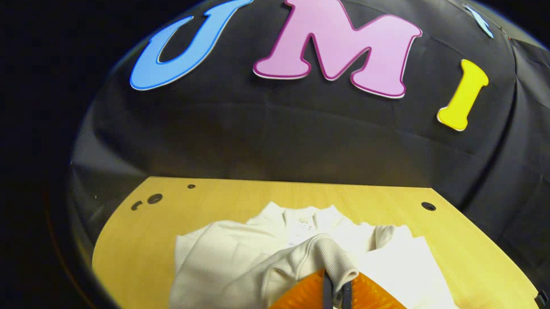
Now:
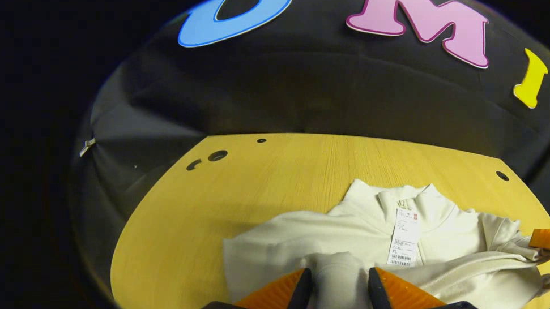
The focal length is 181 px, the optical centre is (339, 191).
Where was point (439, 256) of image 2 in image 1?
hidden
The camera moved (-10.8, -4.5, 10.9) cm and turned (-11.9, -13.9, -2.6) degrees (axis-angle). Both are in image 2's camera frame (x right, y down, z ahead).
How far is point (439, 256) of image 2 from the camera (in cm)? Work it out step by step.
Same point in image 1: hidden, so can't triangulate
Estimated depth: about 22.5 cm
